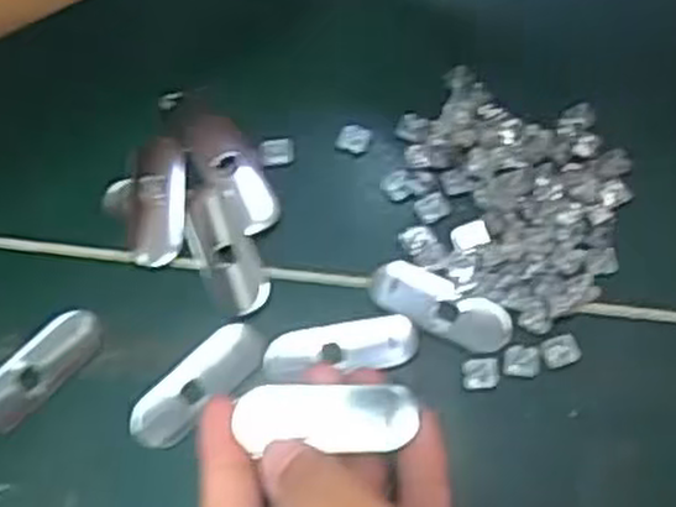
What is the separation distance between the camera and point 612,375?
0.311 m

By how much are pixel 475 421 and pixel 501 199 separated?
0.267 ft

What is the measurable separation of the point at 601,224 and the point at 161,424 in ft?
0.545

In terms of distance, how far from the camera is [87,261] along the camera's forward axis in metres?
0.333

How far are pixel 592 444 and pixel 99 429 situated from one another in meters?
0.161

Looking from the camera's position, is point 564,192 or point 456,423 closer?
point 456,423

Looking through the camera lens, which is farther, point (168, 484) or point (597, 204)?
point (597, 204)

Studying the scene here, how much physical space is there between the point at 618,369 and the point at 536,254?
0.048m

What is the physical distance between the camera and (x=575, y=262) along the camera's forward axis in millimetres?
324

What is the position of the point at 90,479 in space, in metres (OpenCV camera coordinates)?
(-0.079, 0.072, 0.301)

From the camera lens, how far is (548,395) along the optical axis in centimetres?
30.8

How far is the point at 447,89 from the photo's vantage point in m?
0.354

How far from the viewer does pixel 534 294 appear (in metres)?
0.321

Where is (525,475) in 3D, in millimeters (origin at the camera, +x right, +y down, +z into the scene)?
(60, 71, 299)

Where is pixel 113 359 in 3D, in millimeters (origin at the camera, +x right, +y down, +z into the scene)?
(-76, 35, 316)

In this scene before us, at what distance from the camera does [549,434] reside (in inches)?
11.97

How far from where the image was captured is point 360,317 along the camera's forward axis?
0.321m

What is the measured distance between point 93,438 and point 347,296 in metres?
0.096

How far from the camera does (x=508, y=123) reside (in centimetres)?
34.7

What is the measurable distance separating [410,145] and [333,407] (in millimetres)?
122

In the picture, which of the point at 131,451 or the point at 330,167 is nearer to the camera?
the point at 131,451
